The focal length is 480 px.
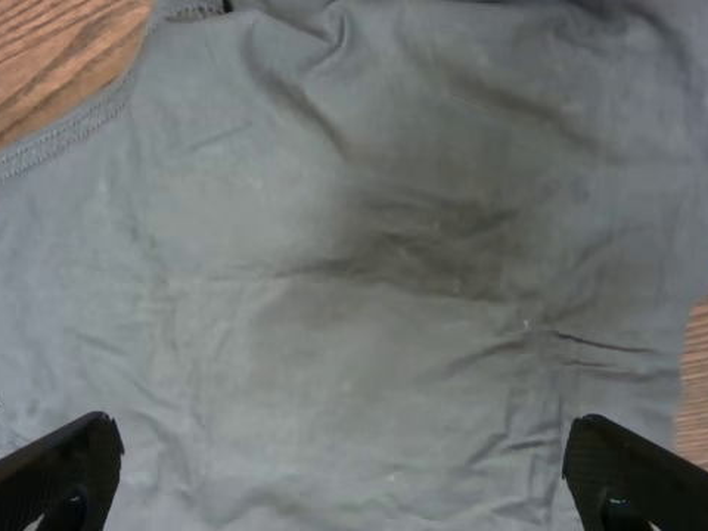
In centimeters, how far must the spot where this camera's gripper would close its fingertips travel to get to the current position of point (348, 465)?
20.0

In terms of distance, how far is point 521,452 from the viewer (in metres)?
0.25

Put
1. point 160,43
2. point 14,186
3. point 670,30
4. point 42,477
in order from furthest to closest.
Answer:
1. point 14,186
2. point 160,43
3. point 670,30
4. point 42,477

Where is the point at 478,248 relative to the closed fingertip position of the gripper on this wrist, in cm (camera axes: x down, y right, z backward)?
(-4.2, 5.9, -12.5)

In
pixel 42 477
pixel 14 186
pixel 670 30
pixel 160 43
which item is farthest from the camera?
pixel 14 186

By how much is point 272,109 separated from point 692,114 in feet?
0.56

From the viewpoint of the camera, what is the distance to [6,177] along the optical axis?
0.26 metres

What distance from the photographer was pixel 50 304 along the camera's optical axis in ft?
0.92

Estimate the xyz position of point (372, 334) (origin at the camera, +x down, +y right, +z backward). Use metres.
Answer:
(0.035, 0.009, -0.245)

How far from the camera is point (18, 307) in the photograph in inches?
11.29

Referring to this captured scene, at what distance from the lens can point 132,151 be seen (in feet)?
0.78

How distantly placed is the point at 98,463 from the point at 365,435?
19.8cm

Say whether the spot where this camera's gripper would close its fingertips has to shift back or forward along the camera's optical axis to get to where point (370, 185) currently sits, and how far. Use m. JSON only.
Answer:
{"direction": "forward", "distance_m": 0.125}

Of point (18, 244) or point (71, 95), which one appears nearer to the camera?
point (71, 95)

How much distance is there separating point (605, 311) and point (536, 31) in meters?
0.12

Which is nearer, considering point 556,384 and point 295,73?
point 295,73

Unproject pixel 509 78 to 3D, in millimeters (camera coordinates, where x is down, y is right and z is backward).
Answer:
(-75, 63, -194)

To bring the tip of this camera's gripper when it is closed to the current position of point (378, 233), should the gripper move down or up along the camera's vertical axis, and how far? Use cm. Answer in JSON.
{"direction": "up", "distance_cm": 4.9}

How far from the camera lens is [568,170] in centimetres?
20.1

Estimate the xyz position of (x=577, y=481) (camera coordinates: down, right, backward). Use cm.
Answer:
(4.2, 4.3, -9.3)

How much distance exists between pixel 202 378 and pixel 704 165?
0.26m

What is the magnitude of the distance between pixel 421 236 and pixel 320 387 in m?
0.10

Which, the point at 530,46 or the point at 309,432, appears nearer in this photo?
the point at 530,46

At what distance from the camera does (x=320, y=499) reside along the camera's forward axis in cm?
29.0

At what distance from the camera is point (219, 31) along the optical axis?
210mm

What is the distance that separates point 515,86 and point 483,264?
7.8 centimetres

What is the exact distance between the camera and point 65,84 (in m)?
0.23
